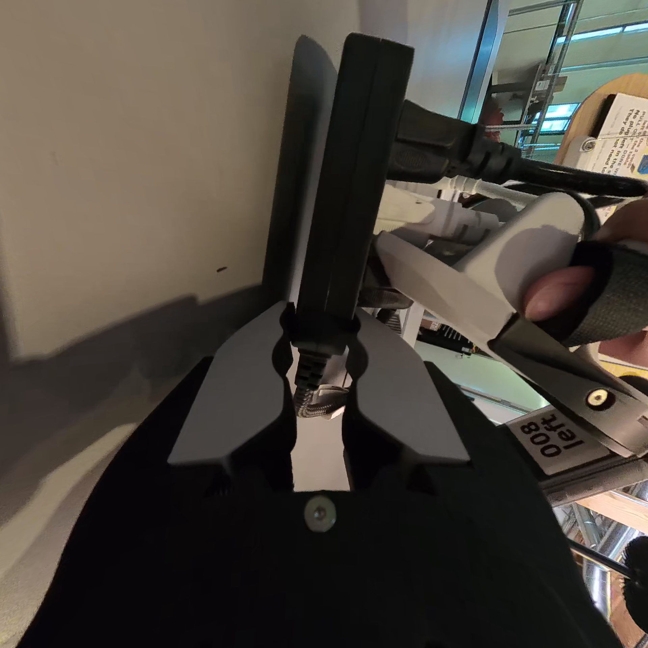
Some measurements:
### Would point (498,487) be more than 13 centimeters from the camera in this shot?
No.

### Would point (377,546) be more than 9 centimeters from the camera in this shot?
No.

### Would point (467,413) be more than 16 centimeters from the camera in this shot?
No.

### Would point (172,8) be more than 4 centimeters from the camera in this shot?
Yes.

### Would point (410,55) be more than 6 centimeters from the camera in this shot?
Yes.

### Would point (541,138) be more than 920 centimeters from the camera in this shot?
No.

